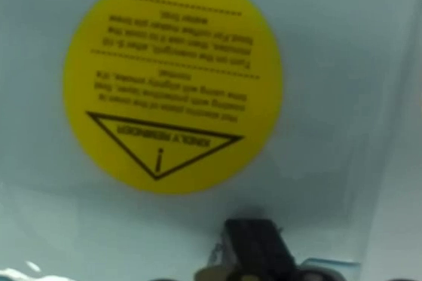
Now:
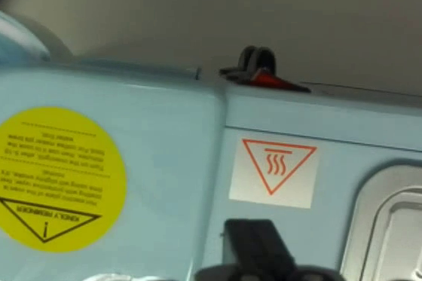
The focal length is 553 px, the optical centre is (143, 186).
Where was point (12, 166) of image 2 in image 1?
[113, 65]
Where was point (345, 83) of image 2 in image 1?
out of view
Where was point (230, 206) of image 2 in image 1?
out of view
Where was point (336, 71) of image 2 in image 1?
hidden
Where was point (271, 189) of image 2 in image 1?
out of view
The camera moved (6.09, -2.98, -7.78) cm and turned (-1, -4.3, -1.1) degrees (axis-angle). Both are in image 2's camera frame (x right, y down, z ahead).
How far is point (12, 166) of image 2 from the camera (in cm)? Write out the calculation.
Match in image 1: (113, 65)
Lens distortion: small
Corrected for the turn = (113, 65) rotated by (1, 4.3, 1.1) degrees = (157, 55)
Parallax in x = 157 - 12 = 145 px
Pixels from centre = 157 - 143 = 14 px
Depth = (focal length · move right - pixels from centre · move ahead) / parallax = (553 · 6.09 - 14 · (-7.78)) / 145 = (3367.77 - (-108.92)) / 145 = 3476.69 / 145 = 24.0 cm
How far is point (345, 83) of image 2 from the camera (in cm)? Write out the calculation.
Match in image 1: out of view, so can't triangulate
Estimated depth ≈ 42.0 cm
